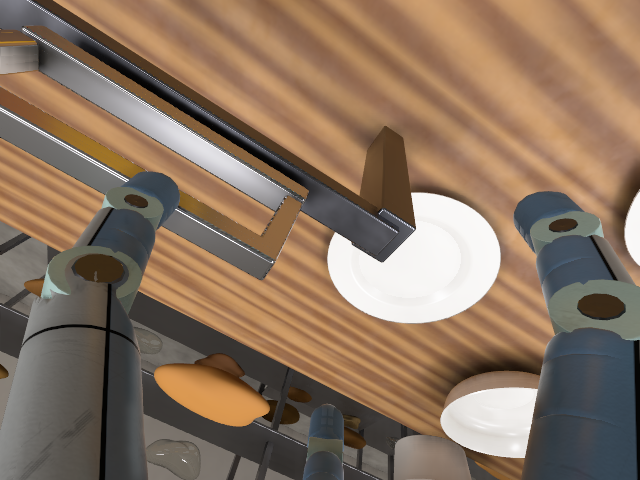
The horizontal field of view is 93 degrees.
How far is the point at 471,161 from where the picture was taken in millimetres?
391

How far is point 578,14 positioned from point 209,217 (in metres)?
0.400

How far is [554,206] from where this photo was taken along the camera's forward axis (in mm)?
95

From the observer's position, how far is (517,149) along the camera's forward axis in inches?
14.69

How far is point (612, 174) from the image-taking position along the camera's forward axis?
37.0cm

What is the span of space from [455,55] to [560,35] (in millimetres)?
98

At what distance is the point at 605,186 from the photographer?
37.9cm

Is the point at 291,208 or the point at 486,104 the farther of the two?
the point at 486,104

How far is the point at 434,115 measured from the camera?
0.369m

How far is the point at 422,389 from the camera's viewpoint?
68.8cm

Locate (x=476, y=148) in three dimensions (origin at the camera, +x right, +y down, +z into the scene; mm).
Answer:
(196, -115, 381)

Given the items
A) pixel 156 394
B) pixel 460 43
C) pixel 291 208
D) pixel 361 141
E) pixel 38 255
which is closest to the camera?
pixel 291 208

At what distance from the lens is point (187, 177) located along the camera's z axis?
1.583 feet

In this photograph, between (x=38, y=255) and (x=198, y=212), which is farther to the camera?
(x=38, y=255)

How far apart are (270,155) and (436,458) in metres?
0.869

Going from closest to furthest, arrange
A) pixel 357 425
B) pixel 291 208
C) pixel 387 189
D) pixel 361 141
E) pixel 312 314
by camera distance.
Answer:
pixel 291 208
pixel 387 189
pixel 361 141
pixel 312 314
pixel 357 425

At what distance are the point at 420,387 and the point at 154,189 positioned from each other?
734 millimetres

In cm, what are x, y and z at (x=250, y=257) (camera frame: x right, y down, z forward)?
(-3.1, 0.8, 13.7)

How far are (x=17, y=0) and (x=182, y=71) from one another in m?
0.239

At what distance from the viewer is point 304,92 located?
380 mm

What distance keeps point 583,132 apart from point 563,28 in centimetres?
11.6

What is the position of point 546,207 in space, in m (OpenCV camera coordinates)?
(0.072, -0.010, 0.097)

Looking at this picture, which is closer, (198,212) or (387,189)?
(198,212)
